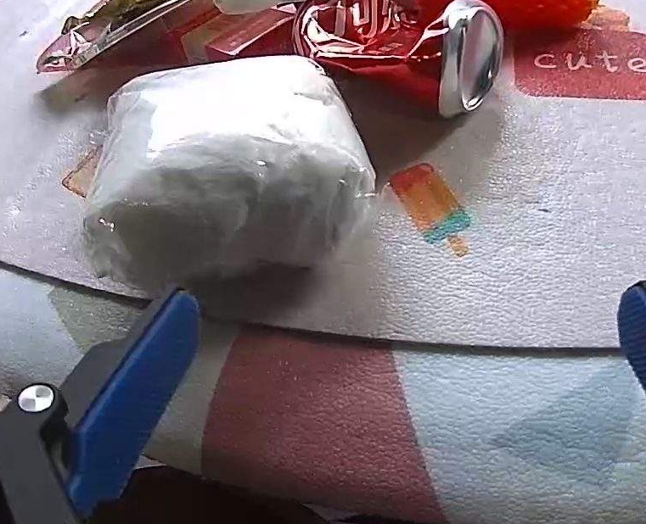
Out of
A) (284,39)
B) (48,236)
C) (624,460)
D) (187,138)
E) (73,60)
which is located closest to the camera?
(624,460)

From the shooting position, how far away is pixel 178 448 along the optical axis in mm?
183

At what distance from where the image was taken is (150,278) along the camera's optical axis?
177 mm

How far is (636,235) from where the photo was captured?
17.9 cm

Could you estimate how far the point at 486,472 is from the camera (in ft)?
0.497

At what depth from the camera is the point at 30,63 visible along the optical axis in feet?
1.302

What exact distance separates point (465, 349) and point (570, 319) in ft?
0.125

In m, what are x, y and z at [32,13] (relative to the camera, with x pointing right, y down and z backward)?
(-0.347, -0.255, -0.483)

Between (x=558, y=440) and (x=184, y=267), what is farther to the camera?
(x=184, y=267)

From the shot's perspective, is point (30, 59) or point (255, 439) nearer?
point (255, 439)

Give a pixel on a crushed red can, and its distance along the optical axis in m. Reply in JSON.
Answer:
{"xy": [411, 43], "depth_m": 0.212}

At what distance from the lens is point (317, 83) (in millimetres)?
203

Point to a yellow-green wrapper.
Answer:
(131, 5)

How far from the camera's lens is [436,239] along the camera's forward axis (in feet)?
0.663

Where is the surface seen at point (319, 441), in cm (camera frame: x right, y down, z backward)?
(-0.3, 6.1, -17.0)

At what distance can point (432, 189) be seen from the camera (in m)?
0.217

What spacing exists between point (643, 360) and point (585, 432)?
59 millimetres

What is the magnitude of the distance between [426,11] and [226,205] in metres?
0.192

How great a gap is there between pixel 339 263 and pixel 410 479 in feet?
0.286
